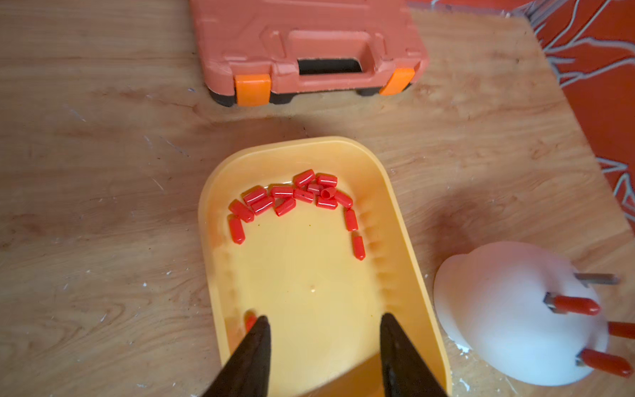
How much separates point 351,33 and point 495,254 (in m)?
0.268

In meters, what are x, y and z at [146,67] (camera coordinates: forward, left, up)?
(0.254, 0.181, 0.130)

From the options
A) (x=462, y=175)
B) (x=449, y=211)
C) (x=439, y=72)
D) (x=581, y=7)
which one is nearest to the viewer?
(x=449, y=211)

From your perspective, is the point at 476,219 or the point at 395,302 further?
the point at 476,219

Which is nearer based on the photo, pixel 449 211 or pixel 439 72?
pixel 449 211

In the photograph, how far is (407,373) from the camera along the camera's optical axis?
6.7 cm

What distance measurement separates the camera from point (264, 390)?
0.295 feet

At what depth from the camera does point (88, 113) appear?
0.228 m

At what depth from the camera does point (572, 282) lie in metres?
0.192

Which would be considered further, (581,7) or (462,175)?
(581,7)

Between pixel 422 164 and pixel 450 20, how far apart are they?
0.311 m

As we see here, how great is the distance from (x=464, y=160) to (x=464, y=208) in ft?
0.231

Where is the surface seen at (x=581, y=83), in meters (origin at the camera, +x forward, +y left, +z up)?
(0.517, -0.598, 0.244)

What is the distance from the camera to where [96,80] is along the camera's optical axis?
0.237 m

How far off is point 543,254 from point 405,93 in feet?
0.817

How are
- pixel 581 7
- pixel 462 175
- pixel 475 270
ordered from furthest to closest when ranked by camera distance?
pixel 581 7, pixel 462 175, pixel 475 270

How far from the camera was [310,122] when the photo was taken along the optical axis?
290 mm

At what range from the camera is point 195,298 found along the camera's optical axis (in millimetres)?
218

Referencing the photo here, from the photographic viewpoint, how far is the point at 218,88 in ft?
0.755

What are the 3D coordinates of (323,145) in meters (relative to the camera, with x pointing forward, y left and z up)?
(0.218, -0.006, 0.046)

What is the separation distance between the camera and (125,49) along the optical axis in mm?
253

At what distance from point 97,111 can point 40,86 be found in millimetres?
49

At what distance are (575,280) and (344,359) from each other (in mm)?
209
